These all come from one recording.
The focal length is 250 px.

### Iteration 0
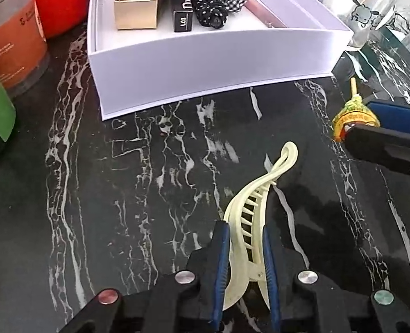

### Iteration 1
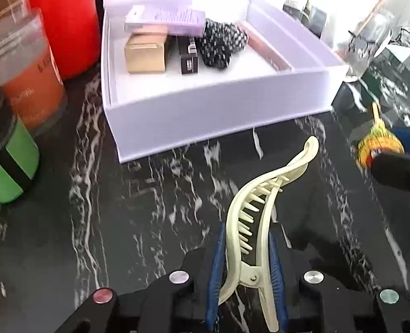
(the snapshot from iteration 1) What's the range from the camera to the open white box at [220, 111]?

About 19.8 cm.

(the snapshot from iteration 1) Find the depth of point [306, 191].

About 19.1 cm.

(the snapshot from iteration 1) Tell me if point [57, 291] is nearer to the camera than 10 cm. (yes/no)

No.

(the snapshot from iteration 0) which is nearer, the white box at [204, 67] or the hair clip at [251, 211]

The hair clip.

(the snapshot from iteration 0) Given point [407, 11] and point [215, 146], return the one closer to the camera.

Point [215, 146].

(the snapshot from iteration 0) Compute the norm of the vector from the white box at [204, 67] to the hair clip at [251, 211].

About 10.5 cm.

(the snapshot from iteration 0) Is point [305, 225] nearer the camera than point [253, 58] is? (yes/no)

Yes.

